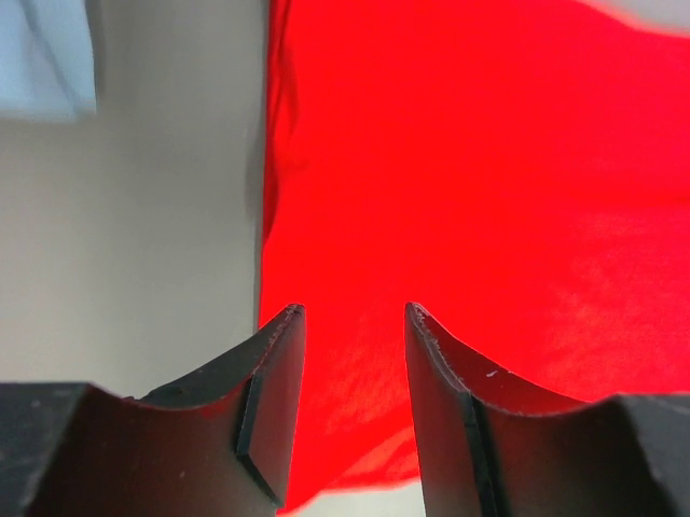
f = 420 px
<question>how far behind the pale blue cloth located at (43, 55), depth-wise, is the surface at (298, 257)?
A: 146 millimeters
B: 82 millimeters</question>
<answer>B</answer>
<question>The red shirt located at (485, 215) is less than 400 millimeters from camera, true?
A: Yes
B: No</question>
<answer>A</answer>
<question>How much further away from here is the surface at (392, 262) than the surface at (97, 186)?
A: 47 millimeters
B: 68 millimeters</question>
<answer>A</answer>
